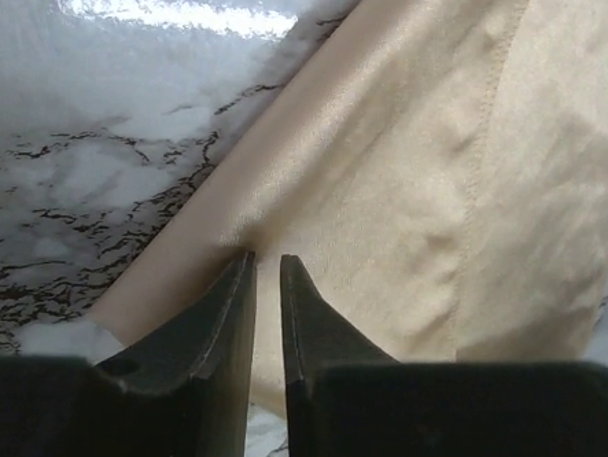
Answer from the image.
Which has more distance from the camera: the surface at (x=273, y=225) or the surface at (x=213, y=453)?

The surface at (x=273, y=225).

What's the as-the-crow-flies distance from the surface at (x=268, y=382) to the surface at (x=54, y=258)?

Approximately 8.9 centimetres.

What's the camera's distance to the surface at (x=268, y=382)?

Approximately 19.0 centimetres.

